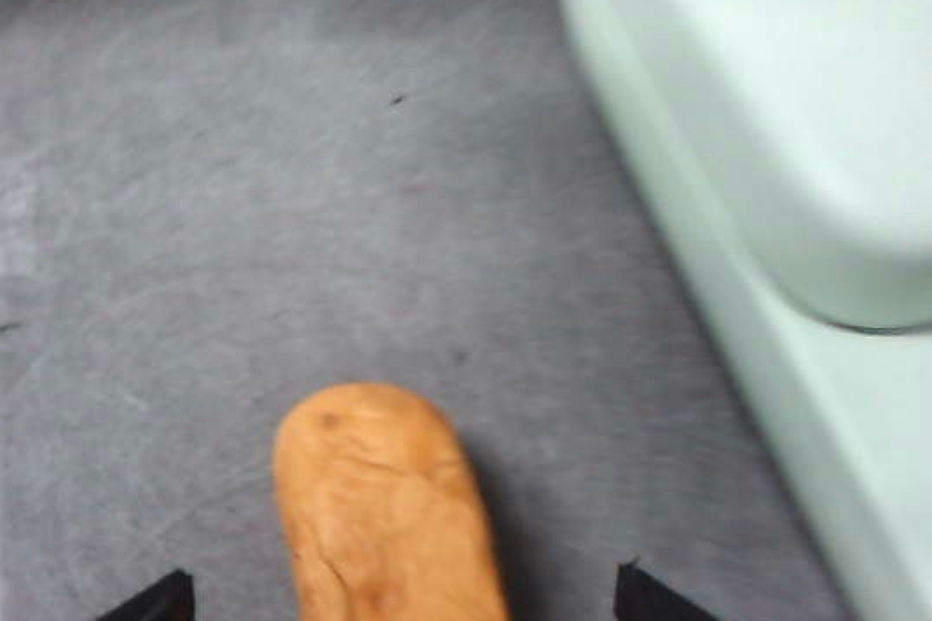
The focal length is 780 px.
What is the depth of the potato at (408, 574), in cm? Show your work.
Actual size ≈ 4.5 cm
Endpoints: (297, 593), (497, 560)
Apparent size = sqrt((497 - 297)^2 + (593 - 560)^2) = 203 px
Distance from the camera = focal length * actual size / apparent size = 780 * 4.5 / 203 = 17.3 cm
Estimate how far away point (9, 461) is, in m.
0.234
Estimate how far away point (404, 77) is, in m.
0.301
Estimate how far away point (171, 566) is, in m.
0.220
